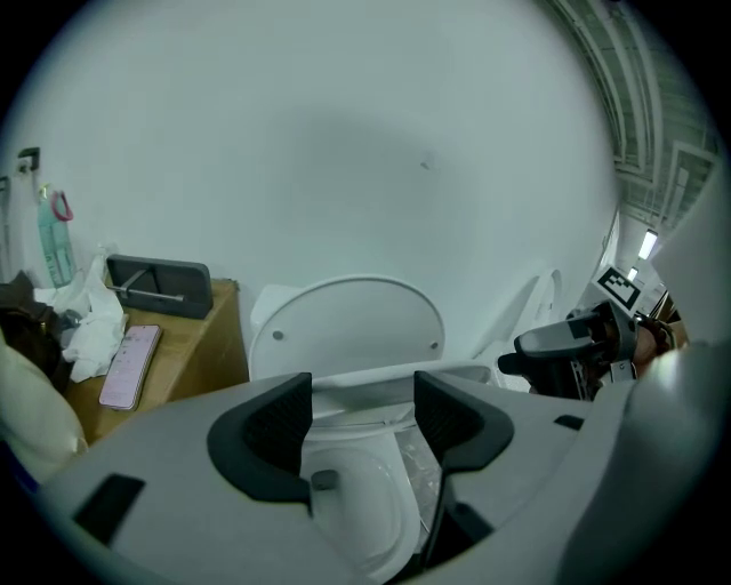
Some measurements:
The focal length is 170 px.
**Question:** Estimate how far from the lens point (347, 430) is. Answer in a sentence.
**Answer:** Point (347, 430) sits about 372 mm away.

**Question:** distance between point (395, 183) and the upright lid at (348, 327)? Tell me briefly.
**Answer:** Looks like 348 mm.

**Question:** Calculate the distance from point (496, 162) to point (347, 430). Tell me briefly.
**Answer:** Estimated: 878 mm.

**Question:** Using depth, how far is point (394, 330) from point (404, 253)? Answer in a sentence.
**Answer:** The distance is about 264 mm.

